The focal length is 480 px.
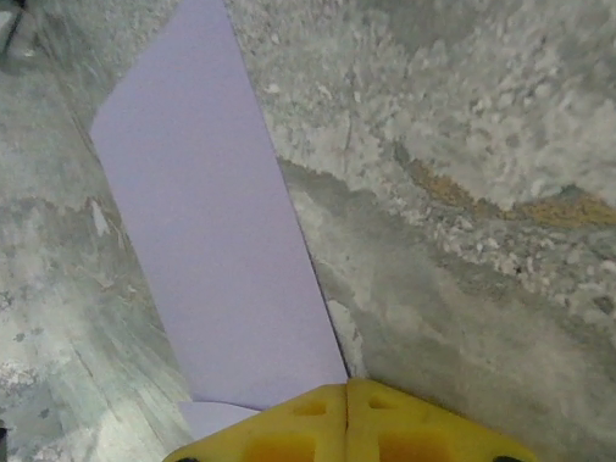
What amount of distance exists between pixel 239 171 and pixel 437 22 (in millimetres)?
62

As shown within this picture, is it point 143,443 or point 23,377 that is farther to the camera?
point 23,377

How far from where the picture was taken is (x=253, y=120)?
10.2 cm

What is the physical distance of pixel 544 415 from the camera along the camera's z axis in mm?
64

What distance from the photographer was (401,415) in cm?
7.5

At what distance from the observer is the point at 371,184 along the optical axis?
0.260 ft

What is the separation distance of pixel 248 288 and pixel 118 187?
91 millimetres

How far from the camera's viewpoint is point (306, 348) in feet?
0.359

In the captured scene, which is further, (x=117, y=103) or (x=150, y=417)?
(x=150, y=417)

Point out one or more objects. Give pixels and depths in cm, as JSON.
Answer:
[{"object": "sheet", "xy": [212, 226], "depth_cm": 13.2}]

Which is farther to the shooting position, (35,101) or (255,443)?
(35,101)

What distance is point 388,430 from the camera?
71 millimetres

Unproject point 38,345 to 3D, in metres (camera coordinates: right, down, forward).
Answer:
(-0.346, 0.147, 0.636)

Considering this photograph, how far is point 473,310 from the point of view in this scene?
0.069 m

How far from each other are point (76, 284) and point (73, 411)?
276mm

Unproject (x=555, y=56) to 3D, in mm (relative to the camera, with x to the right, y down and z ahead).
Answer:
(28, -19, 51)

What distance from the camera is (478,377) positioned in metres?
0.072
